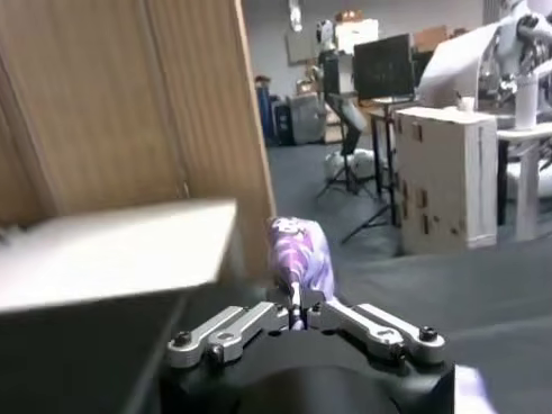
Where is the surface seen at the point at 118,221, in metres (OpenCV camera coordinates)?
(-0.483, 0.043, 1.136)

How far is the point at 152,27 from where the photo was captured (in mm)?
1220

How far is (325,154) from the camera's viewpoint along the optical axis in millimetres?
5349

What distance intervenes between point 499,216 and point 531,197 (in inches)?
38.20

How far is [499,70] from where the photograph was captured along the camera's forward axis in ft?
8.522

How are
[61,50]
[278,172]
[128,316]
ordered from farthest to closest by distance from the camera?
[278,172] → [61,50] → [128,316]

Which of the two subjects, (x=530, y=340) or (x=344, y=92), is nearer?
(x=530, y=340)

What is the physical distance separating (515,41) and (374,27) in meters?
4.506

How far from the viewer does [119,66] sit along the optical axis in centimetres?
129.0

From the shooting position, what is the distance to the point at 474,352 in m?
0.407

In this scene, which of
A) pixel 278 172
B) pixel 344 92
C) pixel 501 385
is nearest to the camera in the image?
pixel 501 385

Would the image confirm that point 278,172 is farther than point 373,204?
Yes

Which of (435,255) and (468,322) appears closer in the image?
(468,322)

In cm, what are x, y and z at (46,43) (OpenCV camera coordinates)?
(-77.0, -54.8, 123.7)

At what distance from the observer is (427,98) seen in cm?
265.5

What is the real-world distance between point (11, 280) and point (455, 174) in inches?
54.44

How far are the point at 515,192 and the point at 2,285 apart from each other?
9.830ft

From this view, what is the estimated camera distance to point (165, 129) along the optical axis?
1382 millimetres

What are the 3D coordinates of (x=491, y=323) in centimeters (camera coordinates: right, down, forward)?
(26.5, 14.2, 44.6)

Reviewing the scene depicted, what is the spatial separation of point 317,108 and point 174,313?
5802 millimetres

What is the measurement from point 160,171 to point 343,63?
205.1 centimetres

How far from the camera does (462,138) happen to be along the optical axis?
1.249m

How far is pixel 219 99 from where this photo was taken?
1.105 m
